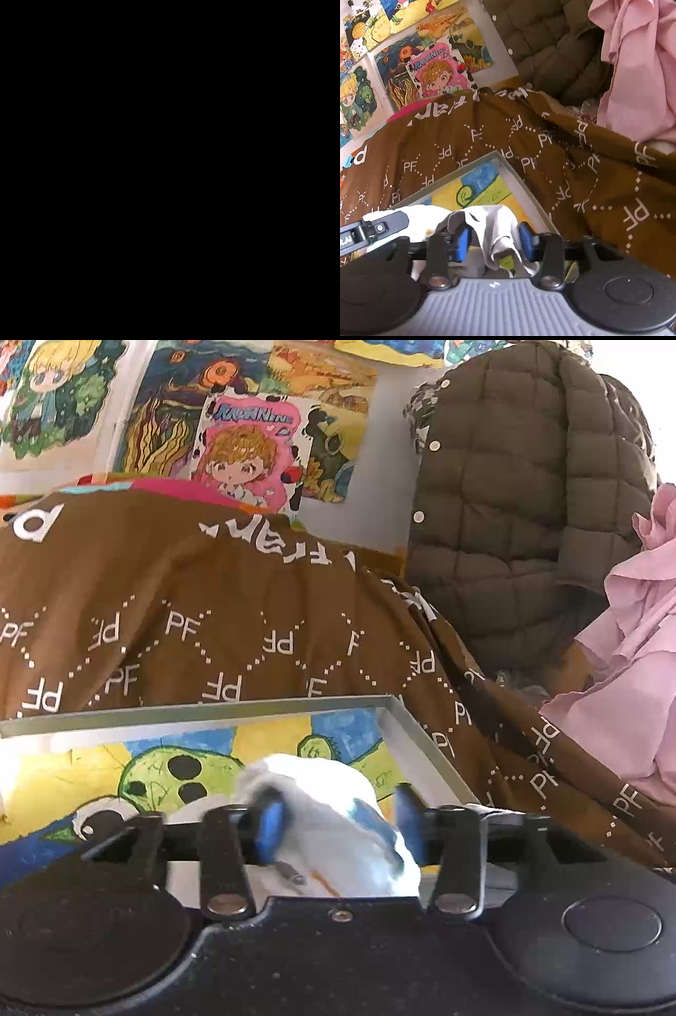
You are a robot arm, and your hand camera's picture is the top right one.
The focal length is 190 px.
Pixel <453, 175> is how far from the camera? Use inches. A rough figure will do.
13
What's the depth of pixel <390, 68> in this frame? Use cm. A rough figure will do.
71
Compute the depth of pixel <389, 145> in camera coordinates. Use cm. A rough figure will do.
43
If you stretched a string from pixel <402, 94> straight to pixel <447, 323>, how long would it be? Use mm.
964
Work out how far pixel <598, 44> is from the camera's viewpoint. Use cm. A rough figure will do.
32
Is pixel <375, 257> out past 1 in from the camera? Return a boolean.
True
